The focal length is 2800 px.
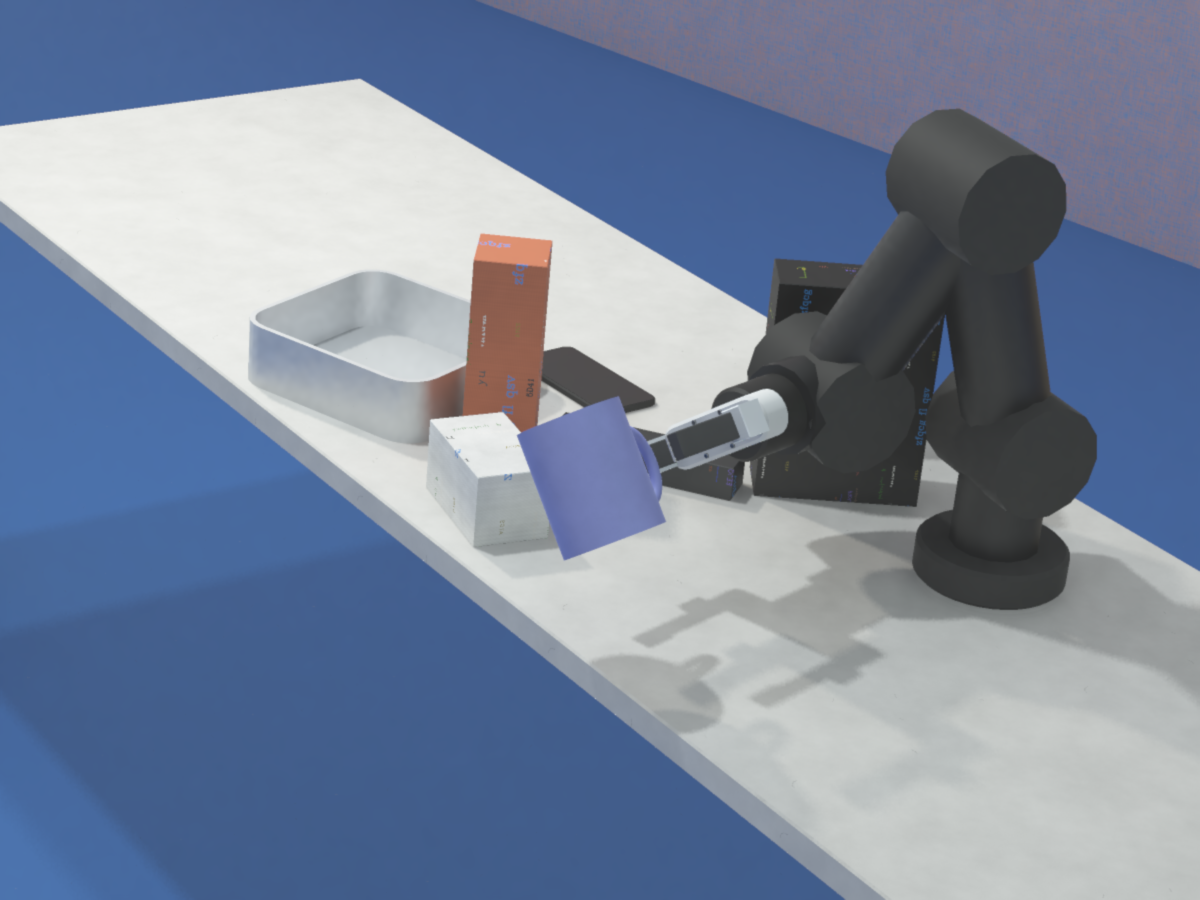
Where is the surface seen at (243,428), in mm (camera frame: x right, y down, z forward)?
(-579, -35, 4556)

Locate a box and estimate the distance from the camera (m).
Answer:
(484, 480), 2.522 m

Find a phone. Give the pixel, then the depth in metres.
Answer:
[590, 380], 2.887 metres

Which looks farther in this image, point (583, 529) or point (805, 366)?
point (805, 366)

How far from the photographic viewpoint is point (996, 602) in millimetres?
2519

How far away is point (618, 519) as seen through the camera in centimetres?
227.2

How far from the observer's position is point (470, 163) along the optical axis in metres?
3.470

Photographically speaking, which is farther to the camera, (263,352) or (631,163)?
(631,163)

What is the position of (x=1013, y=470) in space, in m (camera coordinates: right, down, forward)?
(0.364, 0.018, 2.465)

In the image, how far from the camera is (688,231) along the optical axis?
553.4 cm

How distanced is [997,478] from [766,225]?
3.175m

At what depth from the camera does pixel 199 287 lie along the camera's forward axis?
304.2 centimetres

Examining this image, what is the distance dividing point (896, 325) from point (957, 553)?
0.241 m

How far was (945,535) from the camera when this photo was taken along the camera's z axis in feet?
8.444

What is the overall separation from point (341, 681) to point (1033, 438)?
1615 mm

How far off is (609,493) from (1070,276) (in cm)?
336.3

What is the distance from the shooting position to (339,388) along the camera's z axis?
275.4cm

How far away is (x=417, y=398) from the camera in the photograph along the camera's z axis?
2.715 m

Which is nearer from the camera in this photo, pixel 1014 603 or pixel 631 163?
pixel 1014 603
